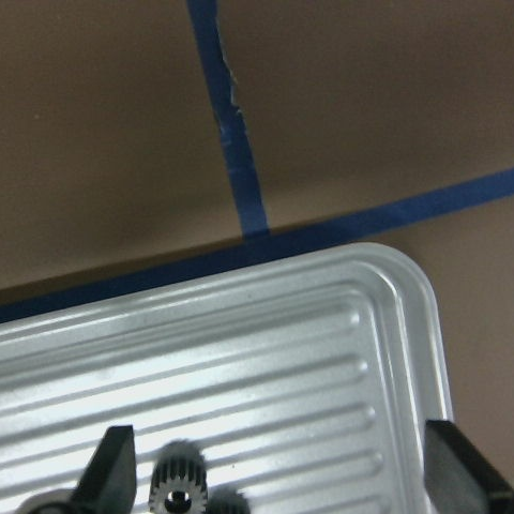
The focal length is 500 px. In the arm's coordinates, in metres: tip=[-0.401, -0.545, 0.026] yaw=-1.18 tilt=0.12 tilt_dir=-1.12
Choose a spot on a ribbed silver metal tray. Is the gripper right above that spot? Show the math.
Ribbed silver metal tray: at (298, 366)
Spot straight below the gripper: (262, 402)
Offset right in the picture ≈ 0.014 m
Offset up in the picture ≈ 0.013 m
Picture right, in the arm's axes = (cos(yaw), sin(yaw)) = (cos(-1.18), sin(-1.18)) = (0.381, -0.925)
Picture up, in the arm's axes = (-sin(yaw), cos(yaw)) = (0.925, 0.381)
Move = offset right * picture right + offset up * picture up = 0.014 * (0.381, -0.925) + 0.013 * (0.925, 0.381) = (0.017, -0.008) m
Goal = tip + move = (-0.401, -0.545) + (0.017, -0.008) = (-0.384, -0.553) m
Distance to move = sqrt(0.017^2 + (-0.008)^2) = 0.019 m
Lined up (within 0.02 m)? 0.019 < 0.02, so yes
